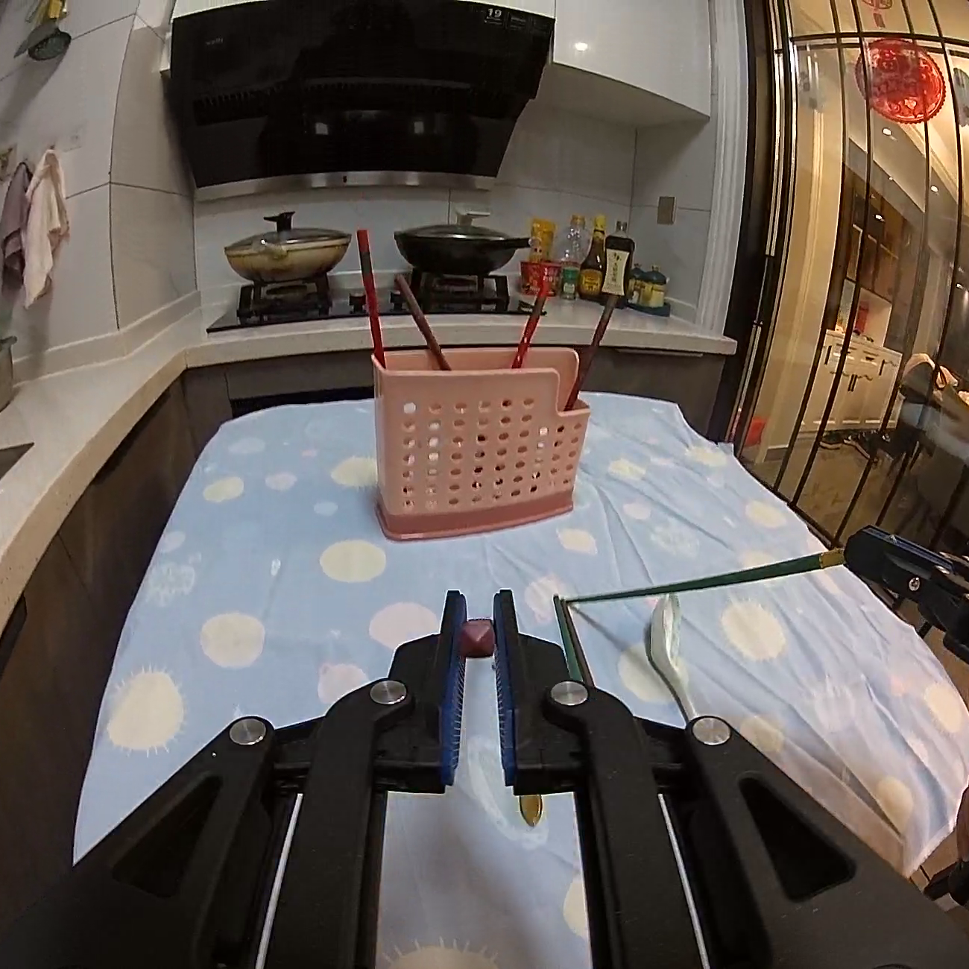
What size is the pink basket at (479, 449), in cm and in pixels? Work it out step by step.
Physical size ≈ 15.9 cm
Edge pixels: (479, 348), (486, 531)
Size in pixels = √((486 - 479)² + (531 - 348)²) = 183 px
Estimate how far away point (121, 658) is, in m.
0.233
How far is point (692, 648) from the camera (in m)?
0.294
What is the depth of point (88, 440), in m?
0.379
